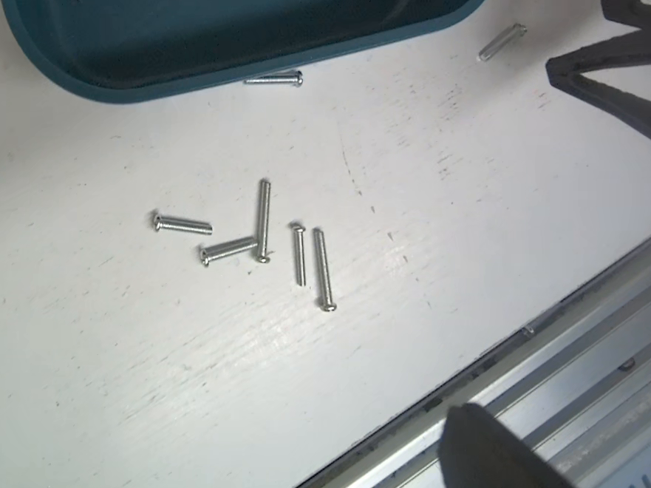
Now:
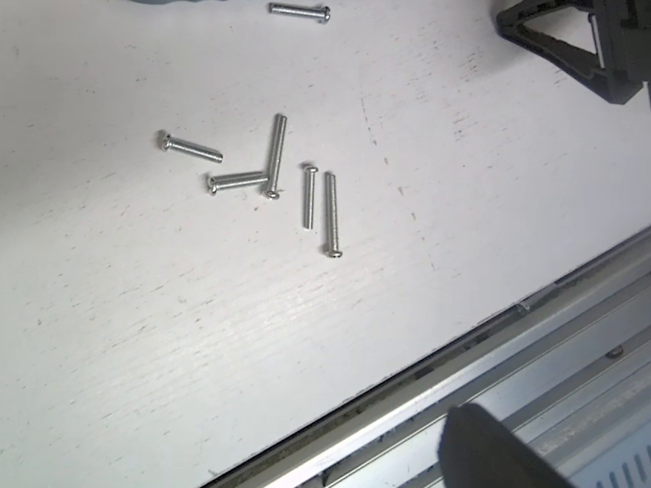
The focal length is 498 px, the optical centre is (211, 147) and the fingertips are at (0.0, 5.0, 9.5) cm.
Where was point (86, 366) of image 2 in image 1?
[104, 438]
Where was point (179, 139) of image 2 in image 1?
[170, 217]
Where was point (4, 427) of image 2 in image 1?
out of view
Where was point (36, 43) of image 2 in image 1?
[28, 147]
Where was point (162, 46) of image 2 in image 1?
[145, 132]
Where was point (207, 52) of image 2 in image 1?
[188, 130]
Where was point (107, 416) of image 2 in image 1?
[128, 483]
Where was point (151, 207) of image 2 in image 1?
[150, 284]
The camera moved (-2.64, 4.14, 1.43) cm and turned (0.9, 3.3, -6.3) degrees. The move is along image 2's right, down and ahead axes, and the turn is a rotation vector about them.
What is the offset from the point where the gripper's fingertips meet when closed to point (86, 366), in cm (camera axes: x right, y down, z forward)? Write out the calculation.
In image 1: (104, 438)
Lens distortion: small, but non-square pixels can throw off triangulation
Estimated depth ≈ 24.9 cm
Right of the camera ≈ -6.2 cm
Down from the camera ≈ 10.2 cm
From the fingertips = (right, down, depth) − fingertips = (-6.2, 10.2, 24.9) − (0.0, 5.0, 9.5) = (-6.2, 5.2, 15.4) cm
Would the fingertips close on that exact spot? no
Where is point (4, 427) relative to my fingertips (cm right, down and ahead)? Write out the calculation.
In image 1: out of view, so can't triangulate
Estimated depth ≈ 23.9 cm
Right of the camera ≈ -9.9 cm
Down from the camera ≈ 12.5 cm
From the fingertips = (right, down, depth) − fingertips = (-9.9, 12.5, 23.9) − (0.0, 5.0, 9.5) = (-9.9, 7.5, 14.4) cm
Would the fingertips close on that exact spot? no
